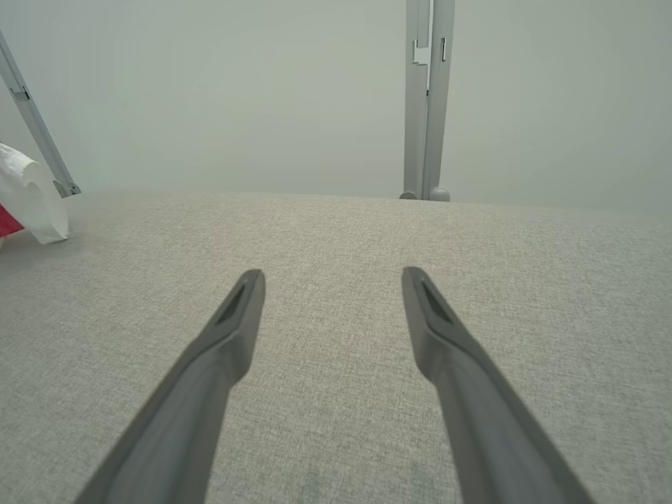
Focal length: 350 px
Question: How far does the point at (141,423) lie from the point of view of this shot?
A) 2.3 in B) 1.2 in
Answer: A

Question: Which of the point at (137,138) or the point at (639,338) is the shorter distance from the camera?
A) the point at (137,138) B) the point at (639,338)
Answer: B

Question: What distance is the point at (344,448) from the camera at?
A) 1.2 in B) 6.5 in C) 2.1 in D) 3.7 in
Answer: B

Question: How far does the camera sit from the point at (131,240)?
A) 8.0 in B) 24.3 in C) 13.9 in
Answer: C

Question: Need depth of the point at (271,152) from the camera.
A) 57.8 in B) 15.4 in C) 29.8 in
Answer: C

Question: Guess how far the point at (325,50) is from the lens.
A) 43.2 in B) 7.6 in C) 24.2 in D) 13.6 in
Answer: C

